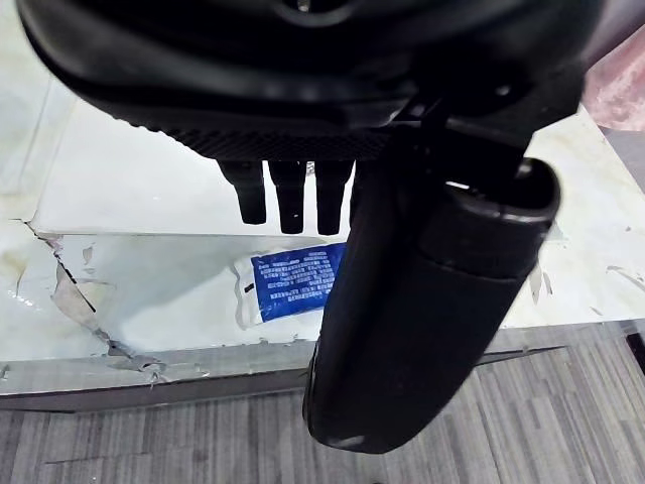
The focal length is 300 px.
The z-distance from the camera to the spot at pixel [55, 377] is 19.7 cm.
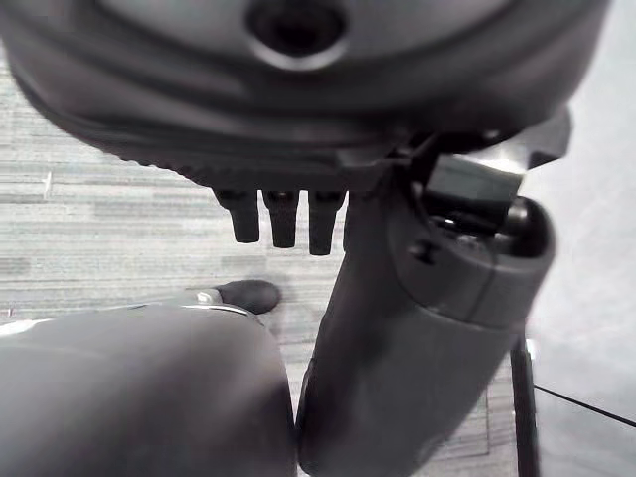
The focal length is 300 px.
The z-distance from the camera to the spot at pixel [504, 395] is 66.1 cm.
